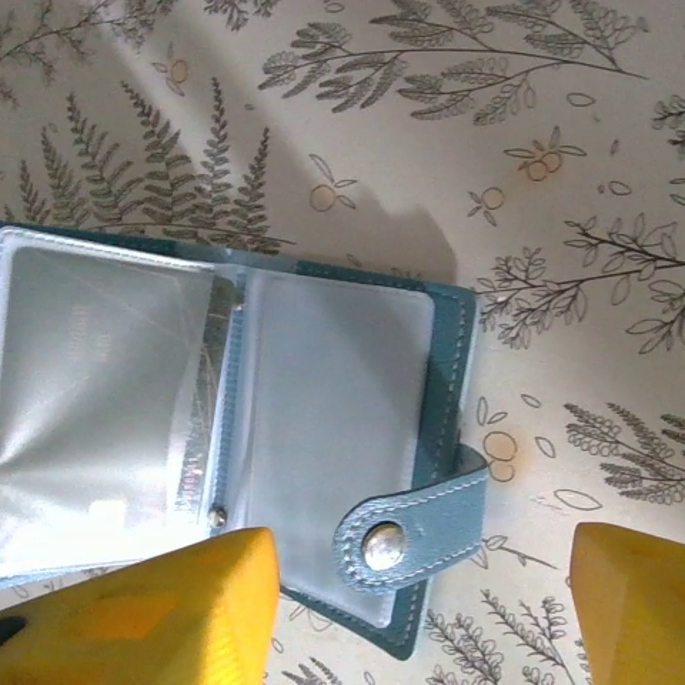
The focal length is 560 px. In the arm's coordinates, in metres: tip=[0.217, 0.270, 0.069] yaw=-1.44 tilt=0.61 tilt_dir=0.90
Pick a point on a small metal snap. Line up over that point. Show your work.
Small metal snap: pixel (383, 543)
Spot straight below the gripper: (518, 475)
Error right in the image ≈ -0.020 m
Error up in the image ≈ -0.008 m
Image right, in the arm's axes = (cos(yaw), sin(yaw)) = (cos(-1.44), sin(-1.44)) = (0.130, -0.991)
Image up, in the arm's axes = (-sin(yaw), cos(yaw)) = (0.991, 0.130)
Move = error right · image right + error up · image up = -0.020 · (0.130, -0.991) + (-0.008) · (0.991, 0.130) = (-0.011, 0.019) m
New position = tip + move = (0.217, 0.270) + (-0.011, 0.019) = (0.206, 0.289) m
Length of the move = √((-0.011)² + 0.019²) = 0.022 m
Lined up to begin with (within 0.02 m)? 0.022 ≥ 0.02, so no
